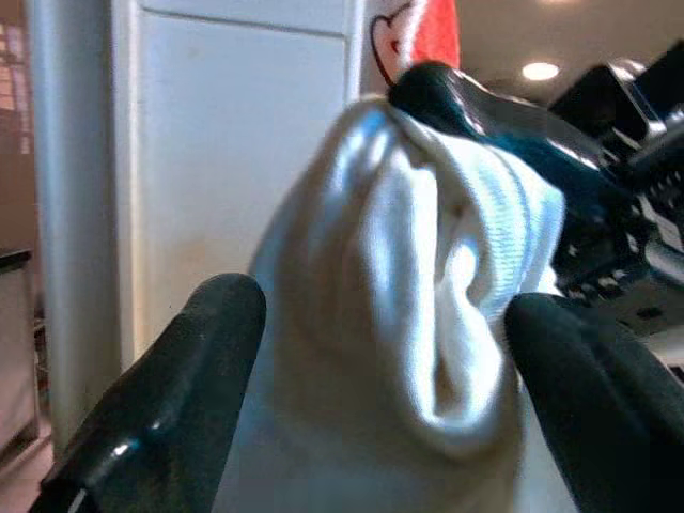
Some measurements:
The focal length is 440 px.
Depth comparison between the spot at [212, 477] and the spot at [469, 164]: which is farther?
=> the spot at [469, 164]
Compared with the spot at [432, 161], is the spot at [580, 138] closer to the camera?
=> no
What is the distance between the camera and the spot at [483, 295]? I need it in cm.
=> 8.9 cm
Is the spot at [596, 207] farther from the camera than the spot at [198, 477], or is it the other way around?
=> the spot at [596, 207]
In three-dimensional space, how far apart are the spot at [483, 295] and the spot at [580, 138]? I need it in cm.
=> 6.0 cm
